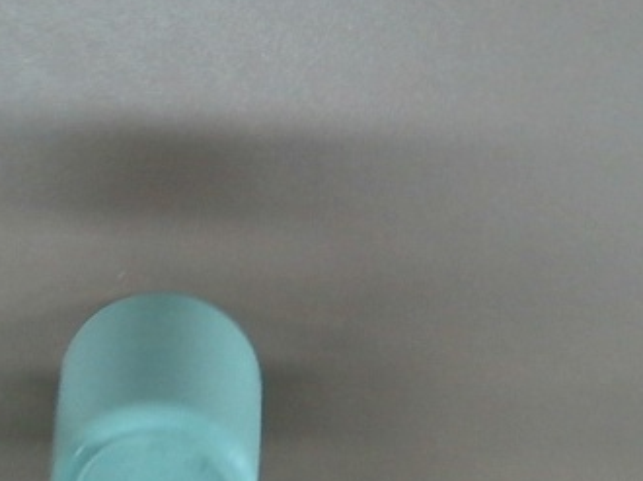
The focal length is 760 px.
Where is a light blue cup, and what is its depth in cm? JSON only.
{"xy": [158, 398], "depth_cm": 20.8}
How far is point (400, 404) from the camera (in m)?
0.288
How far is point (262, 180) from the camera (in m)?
0.264
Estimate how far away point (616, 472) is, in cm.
30.0
